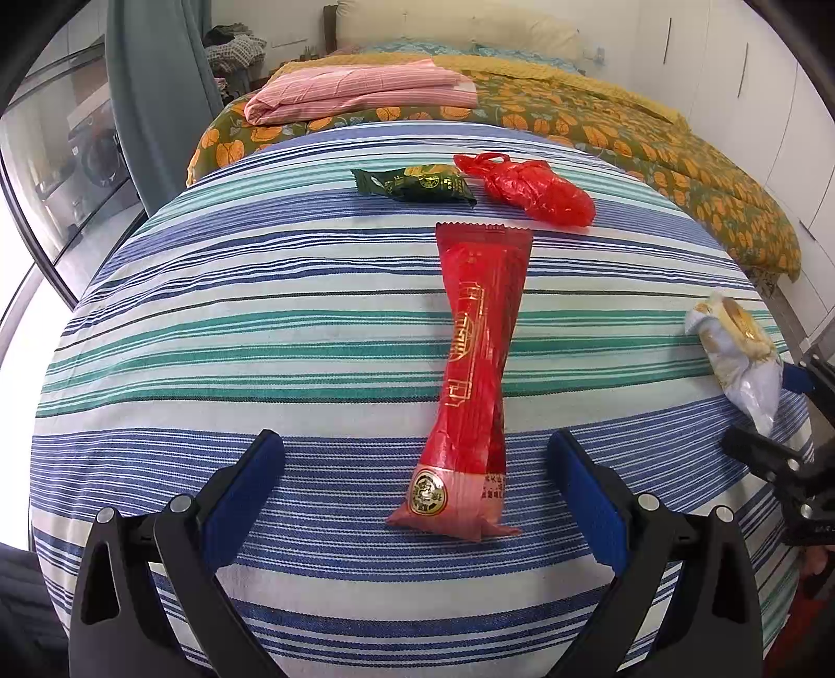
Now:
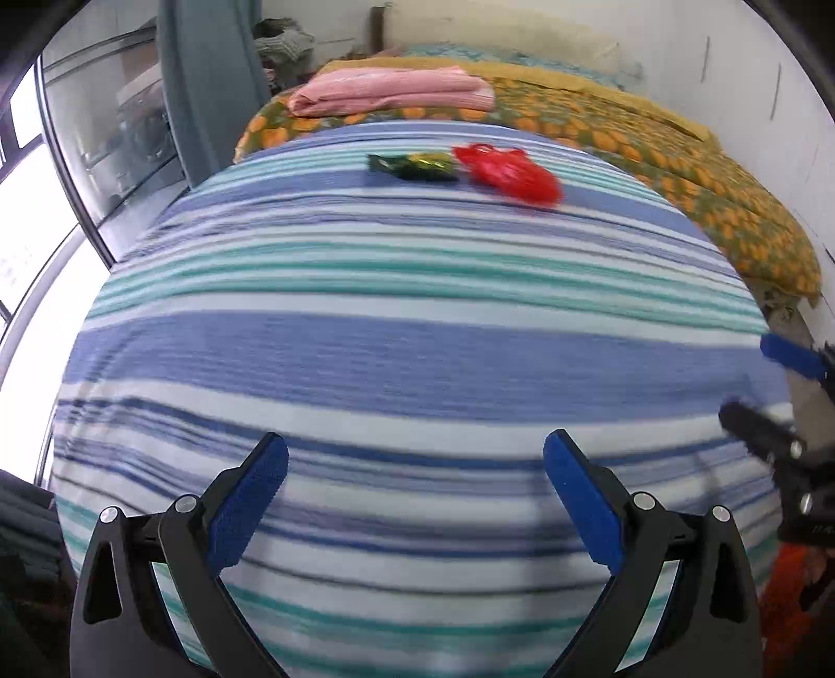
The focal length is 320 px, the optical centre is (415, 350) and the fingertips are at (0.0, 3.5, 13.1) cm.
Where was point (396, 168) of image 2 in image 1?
[391, 187]
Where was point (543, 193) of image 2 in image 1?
[575, 215]
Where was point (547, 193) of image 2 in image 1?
[579, 215]
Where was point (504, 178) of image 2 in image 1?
[528, 198]
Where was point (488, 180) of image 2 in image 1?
[507, 200]
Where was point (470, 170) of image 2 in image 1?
[481, 186]
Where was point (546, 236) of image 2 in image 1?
[591, 276]
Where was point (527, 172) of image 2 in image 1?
[556, 190]
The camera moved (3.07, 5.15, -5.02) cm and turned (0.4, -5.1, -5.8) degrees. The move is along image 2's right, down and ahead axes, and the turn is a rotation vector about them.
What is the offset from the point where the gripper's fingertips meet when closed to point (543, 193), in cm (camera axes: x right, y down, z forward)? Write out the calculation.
In image 1: (575, 215)
Lens distortion: too large to triangulate
Depth by eye ≈ 22.6 cm
Right of the camera ≈ 10.5 cm
Down from the camera ≈ -13.0 cm
Offset = (right, down, depth) - fingertips = (10.5, -13.0, 22.6) - (0.0, 3.5, 13.1) = (10.5, -16.5, 9.5) cm
Between the fingers? no
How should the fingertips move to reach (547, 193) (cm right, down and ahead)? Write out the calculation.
In image 1: (579, 215)
Lens distortion: too large to triangulate
Depth by eye ≈ 22.6 cm
Right of the camera ≈ 10.9 cm
Down from the camera ≈ -13.1 cm
Offset = (right, down, depth) - fingertips = (10.9, -13.1, 22.6) - (0.0, 3.5, 13.1) = (10.9, -16.6, 9.5) cm
Between the fingers? no
